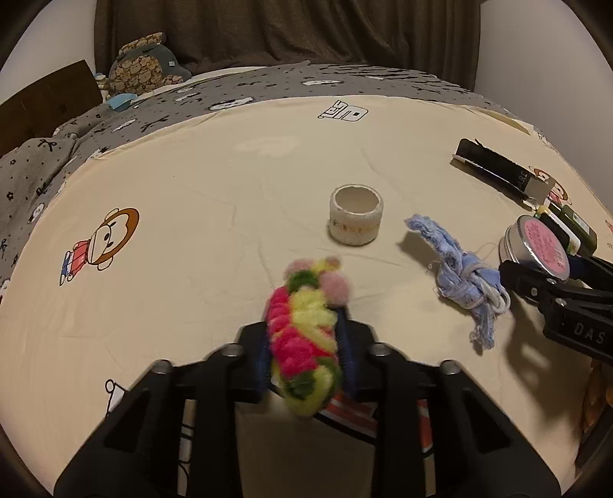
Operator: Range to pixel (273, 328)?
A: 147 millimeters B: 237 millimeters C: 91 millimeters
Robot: C
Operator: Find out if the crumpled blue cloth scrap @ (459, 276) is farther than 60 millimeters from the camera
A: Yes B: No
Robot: A
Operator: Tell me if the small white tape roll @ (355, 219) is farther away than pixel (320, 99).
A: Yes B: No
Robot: B
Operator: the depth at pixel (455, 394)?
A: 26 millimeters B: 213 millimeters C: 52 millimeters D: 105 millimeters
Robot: C
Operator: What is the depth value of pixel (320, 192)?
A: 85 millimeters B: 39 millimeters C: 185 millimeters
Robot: C
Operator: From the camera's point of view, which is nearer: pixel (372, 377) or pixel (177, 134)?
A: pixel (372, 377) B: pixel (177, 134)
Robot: A
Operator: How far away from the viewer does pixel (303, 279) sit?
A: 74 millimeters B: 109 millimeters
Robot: B
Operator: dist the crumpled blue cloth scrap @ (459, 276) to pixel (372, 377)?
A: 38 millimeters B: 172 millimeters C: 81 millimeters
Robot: C
